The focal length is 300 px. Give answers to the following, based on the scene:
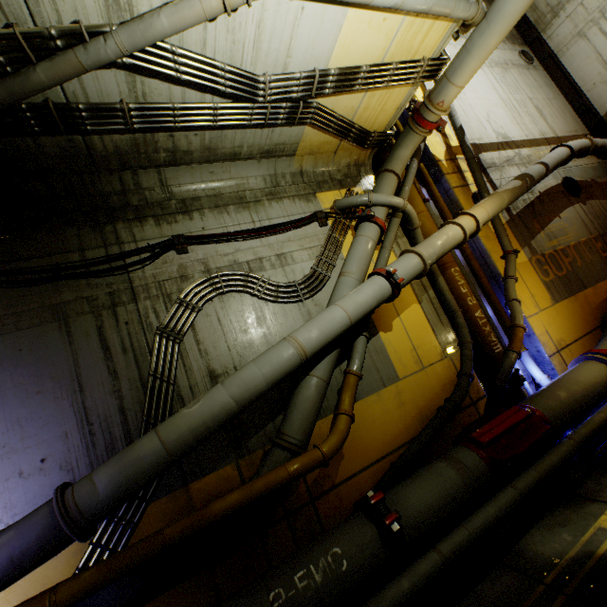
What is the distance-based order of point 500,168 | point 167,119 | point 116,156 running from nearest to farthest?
point 167,119 → point 116,156 → point 500,168

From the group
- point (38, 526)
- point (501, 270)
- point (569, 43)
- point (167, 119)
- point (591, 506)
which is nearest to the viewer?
point (38, 526)

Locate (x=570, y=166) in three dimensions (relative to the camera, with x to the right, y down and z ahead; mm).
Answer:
(9828, -5045, 11172)

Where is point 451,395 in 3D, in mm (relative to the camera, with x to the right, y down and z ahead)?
(2973, 1833, 6078)

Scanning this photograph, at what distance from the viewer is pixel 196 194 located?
6023mm

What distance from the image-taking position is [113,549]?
3871mm

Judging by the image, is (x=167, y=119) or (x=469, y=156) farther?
(x=469, y=156)

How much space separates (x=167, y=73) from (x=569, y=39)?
56.9 feet

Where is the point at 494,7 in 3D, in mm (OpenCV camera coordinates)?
(2998, -4650, 4762)

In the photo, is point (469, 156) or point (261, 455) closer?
point (261, 455)

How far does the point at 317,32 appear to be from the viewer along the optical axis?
4.36 meters

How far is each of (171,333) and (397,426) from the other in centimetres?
441

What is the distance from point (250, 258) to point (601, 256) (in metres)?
11.4

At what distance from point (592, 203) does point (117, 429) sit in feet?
50.5

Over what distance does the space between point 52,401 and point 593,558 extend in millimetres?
6692

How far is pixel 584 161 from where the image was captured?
38.2 ft

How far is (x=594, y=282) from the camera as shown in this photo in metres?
9.20

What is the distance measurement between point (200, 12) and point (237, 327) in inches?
165

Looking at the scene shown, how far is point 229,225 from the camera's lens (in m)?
6.04

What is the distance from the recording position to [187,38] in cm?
382

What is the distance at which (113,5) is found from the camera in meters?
3.28

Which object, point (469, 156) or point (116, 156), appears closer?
point (116, 156)

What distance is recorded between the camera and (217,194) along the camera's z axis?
619 cm
